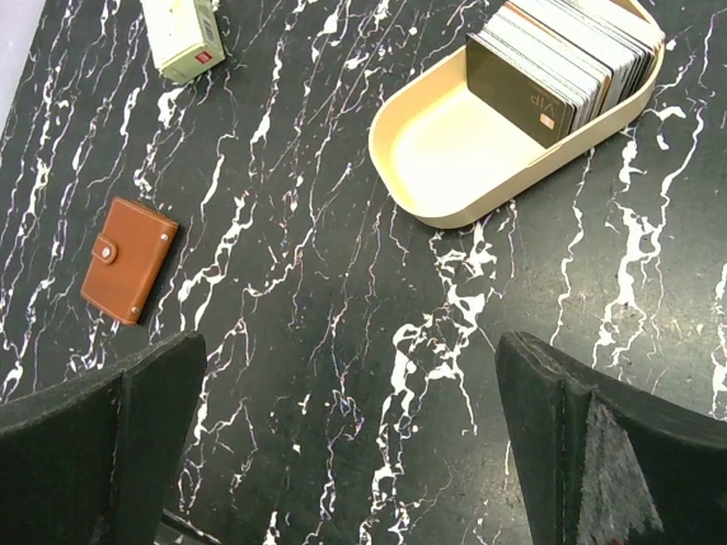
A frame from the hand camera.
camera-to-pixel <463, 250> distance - 36.0 centimeters
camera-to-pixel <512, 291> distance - 34.1 centimeters
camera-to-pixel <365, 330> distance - 38.0 centimeters
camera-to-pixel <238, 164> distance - 45.8 centimeters
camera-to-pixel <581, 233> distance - 33.0 centimeters
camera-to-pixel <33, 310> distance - 54.1 centimeters
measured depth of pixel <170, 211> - 48.2 centimeters
